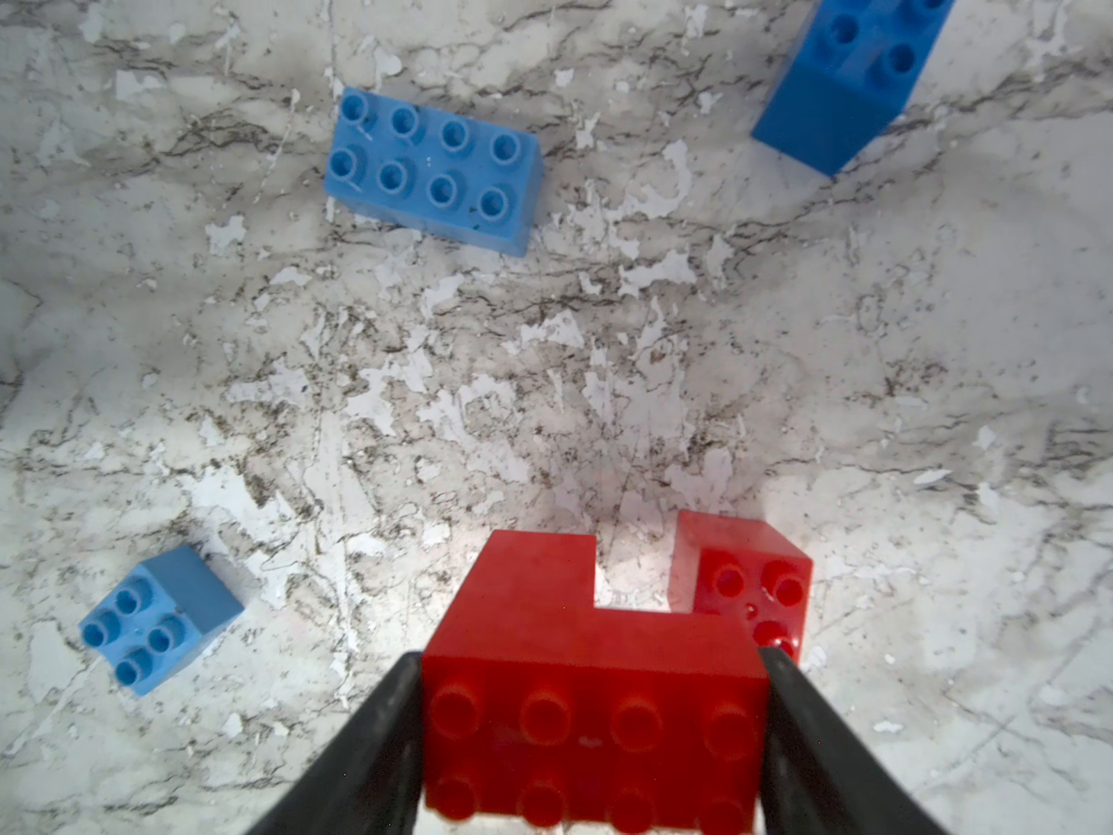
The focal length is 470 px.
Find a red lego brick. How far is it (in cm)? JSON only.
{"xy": [596, 714], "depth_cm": 7.4}
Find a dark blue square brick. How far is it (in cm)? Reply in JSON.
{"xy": [169, 607], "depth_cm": 15.7}
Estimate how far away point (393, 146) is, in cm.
14.7
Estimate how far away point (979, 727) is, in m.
0.167
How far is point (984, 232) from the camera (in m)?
0.160
